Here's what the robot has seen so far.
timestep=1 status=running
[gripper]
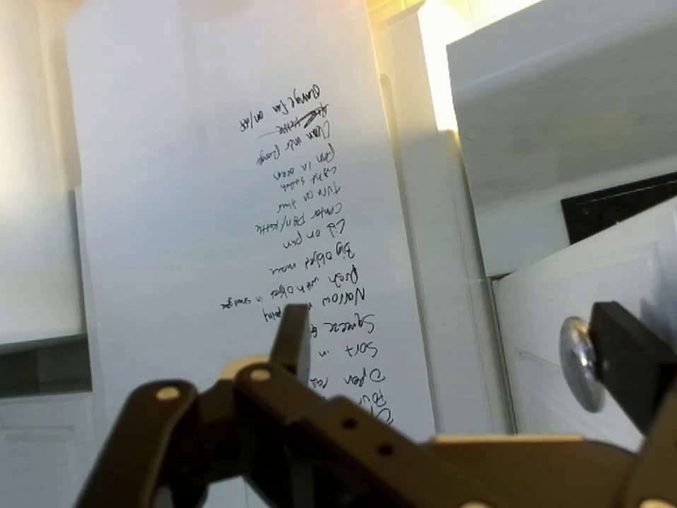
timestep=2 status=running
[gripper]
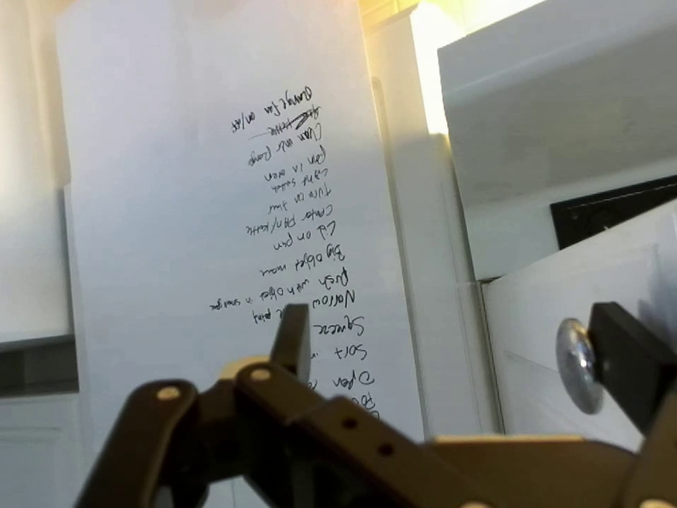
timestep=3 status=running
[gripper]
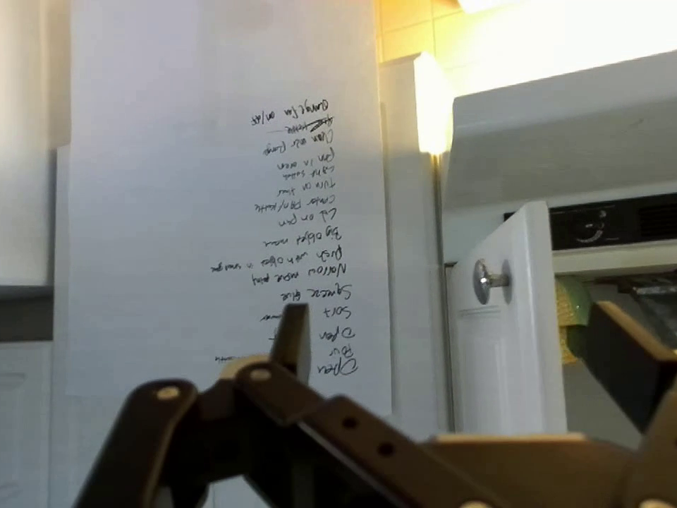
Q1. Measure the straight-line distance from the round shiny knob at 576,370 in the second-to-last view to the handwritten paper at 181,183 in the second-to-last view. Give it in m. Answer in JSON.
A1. {"answer_m": 0.661}

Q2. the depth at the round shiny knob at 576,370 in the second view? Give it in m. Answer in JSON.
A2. {"answer_m": 0.166}

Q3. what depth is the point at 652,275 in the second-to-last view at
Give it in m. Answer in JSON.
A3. {"answer_m": 0.153}

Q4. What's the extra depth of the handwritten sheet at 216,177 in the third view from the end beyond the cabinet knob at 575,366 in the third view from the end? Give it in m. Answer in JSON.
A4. {"answer_m": 0.539}

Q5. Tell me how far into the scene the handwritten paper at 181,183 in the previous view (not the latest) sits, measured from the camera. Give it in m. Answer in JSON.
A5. {"answer_m": 0.739}

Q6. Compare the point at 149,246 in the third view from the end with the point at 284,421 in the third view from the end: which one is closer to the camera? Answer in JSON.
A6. {"answer": "point at 284,421 in the third view from the end"}

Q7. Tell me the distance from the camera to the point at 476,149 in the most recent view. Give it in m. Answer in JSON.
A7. {"answer_m": 0.542}

